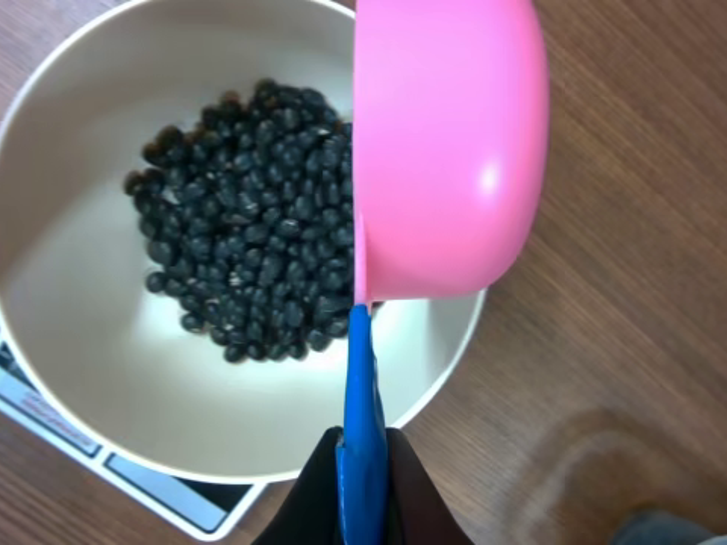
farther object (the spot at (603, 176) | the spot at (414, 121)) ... the spot at (603, 176)
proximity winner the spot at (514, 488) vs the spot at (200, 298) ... the spot at (200, 298)
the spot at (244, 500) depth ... 26 cm
